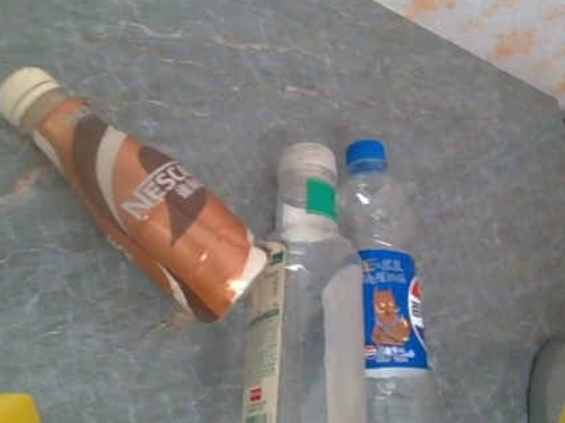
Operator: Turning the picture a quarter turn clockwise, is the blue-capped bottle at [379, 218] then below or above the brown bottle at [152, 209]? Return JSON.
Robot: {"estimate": "below"}
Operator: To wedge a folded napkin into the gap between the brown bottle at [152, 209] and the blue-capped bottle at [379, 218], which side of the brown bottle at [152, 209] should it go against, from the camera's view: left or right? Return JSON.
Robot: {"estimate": "right"}
